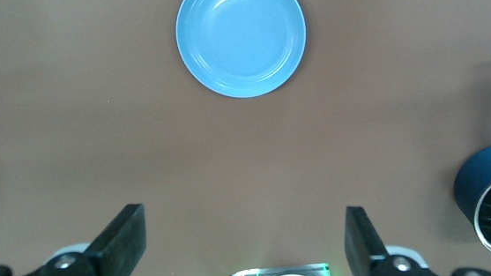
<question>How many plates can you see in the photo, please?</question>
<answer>There is one plate.</answer>
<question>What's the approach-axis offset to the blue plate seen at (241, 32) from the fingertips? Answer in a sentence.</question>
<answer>For the fingertips to be even with the blue plate seen at (241, 32), the arm must advance 0.391 m.</answer>
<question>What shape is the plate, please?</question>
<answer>Round</answer>
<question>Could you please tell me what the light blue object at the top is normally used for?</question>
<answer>Serving or holding food</answer>
